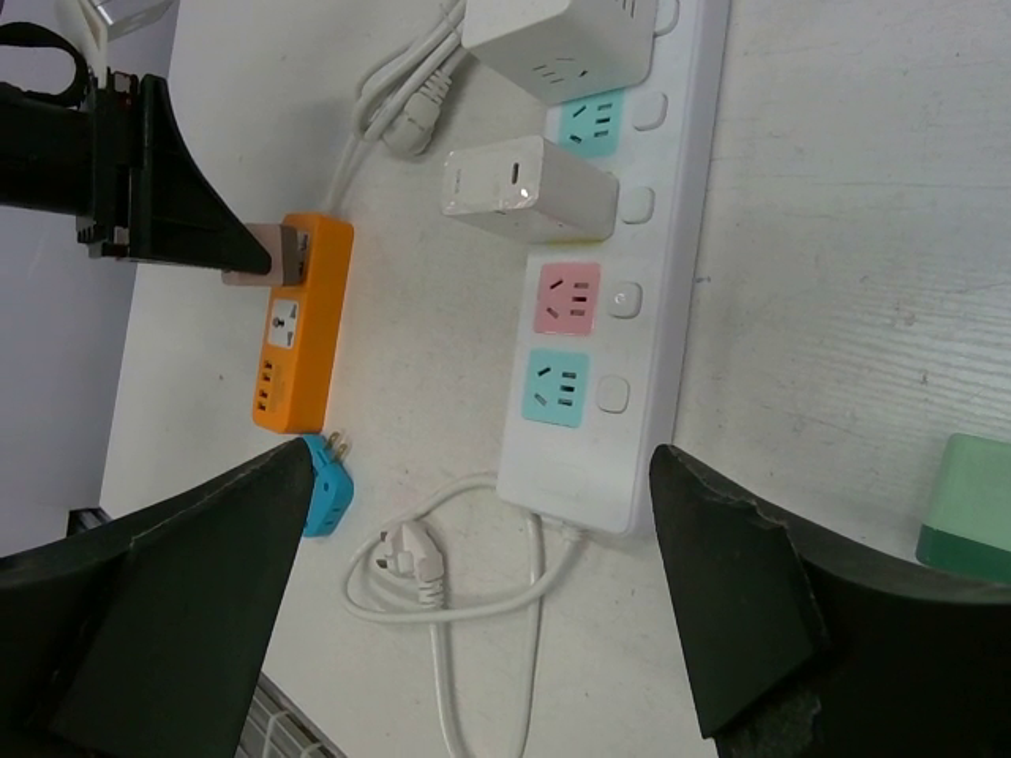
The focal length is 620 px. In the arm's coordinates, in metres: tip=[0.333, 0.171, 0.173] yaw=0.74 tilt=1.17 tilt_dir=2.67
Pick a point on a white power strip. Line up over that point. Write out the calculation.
White power strip: pixel (605, 303)
Spot straight below the gripper: (723, 468)
Offset right in the image ≈ -0.037 m
Offset up in the image ≈ 0.072 m
Image right, in the arm's axes = (cos(yaw), sin(yaw)) = (cos(0.74), sin(0.74)) = (0.738, 0.674)
Image up, in the arm's axes = (-sin(yaw), cos(yaw)) = (-0.674, 0.738)
Move = offset right · image right + offset up · image up = -0.037 · (0.738, 0.674) + 0.072 · (-0.674, 0.738) = (-0.076, 0.028) m
Target = tip + move = (0.333, 0.171) + (-0.076, 0.028) = (0.257, 0.199) m
Distance to move = √((-0.076)² + 0.028²) = 0.081 m
Already lined up (within 0.02 m)? 0.081 ≥ 0.02, so no
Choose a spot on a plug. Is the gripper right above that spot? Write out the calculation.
Plug: pixel (525, 188)
Spot straight below the gripper: (723, 468)
Offset right in the image ≈ -0.038 m
Offset up in the image ≈ 0.105 m
Image right, in the arm's axes = (cos(yaw), sin(yaw)) = (cos(0.74), sin(0.74)) = (0.738, 0.674)
Image up, in the arm's axes = (-sin(yaw), cos(yaw)) = (-0.674, 0.738)
Move = offset right · image right + offset up · image up = -0.038 · (0.738, 0.674) + 0.105 · (-0.674, 0.738) = (-0.099, 0.052) m
Target = tip + move = (0.333, 0.171) + (-0.099, 0.052) = (0.234, 0.223) m
Distance to move = √((-0.099)² + 0.052²) = 0.112 m
Lined up (within 0.02 m)? 0.112 ≥ 0.02, so no
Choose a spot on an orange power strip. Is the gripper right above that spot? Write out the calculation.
Orange power strip: pixel (304, 315)
Spot straight below the gripper: (723, 468)
Offset right in the image ≈ -0.277 m
Offset up in the image ≈ 0.108 m
Image right, in the arm's axes = (cos(yaw), sin(yaw)) = (cos(0.74), sin(0.74)) = (0.738, 0.674)
Image up, in the arm's axes = (-sin(yaw), cos(yaw)) = (-0.674, 0.738)
Move = offset right · image right + offset up · image up = -0.277 · (0.738, 0.674) + 0.108 · (-0.674, 0.738) = (-0.277, -0.107) m
Target = tip + move = (0.333, 0.171) + (-0.277, -0.107) = (0.056, 0.064) m
Distance to move = √((-0.277)² + (-0.107)²) = 0.297 m
Lined up (within 0.02 m)? 0.297 ≥ 0.02, so no
